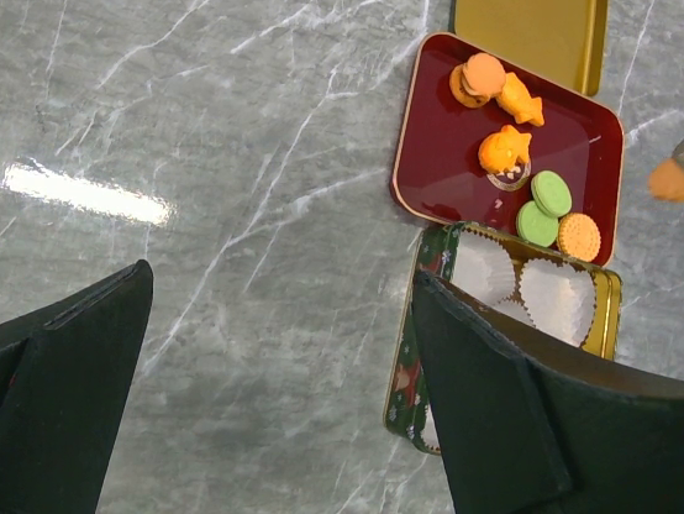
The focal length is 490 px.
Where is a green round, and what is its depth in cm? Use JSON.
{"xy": [538, 229], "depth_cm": 43.7}
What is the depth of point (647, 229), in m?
0.497
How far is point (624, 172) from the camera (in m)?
0.497
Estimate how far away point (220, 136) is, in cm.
36.6
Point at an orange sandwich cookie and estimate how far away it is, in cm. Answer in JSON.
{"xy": [579, 235], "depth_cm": 44.7}
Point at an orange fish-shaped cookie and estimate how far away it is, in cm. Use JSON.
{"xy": [505, 148], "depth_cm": 42.3}
